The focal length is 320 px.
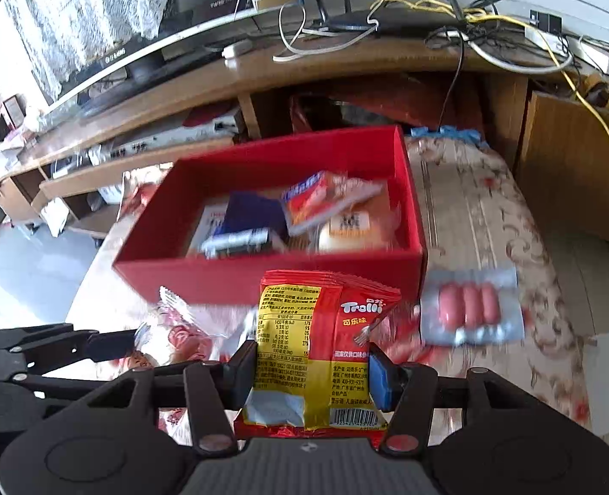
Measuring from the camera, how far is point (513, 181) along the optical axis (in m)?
0.322

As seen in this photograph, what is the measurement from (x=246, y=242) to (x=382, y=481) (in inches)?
8.19

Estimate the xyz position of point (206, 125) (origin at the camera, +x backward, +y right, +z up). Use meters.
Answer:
(-0.477, -0.160, 0.201)

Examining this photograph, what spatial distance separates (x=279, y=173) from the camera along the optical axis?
0.388 metres

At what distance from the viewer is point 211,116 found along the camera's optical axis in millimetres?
484

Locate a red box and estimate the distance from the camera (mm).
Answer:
(213, 278), 262 mm

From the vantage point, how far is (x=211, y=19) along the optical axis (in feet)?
1.625

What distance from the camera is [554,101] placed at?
276 millimetres

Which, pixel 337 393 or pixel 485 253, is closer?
pixel 337 393

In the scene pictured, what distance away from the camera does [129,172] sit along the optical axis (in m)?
0.521

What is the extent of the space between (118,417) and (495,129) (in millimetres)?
617

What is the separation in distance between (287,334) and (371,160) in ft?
0.921

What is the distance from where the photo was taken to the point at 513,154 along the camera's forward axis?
443 mm

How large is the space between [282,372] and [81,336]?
0.144 meters

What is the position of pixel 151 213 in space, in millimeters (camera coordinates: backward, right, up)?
(-335, -175, 42)

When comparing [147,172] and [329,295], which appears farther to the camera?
[147,172]

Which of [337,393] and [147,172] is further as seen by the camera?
[147,172]

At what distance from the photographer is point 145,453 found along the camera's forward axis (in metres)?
0.045
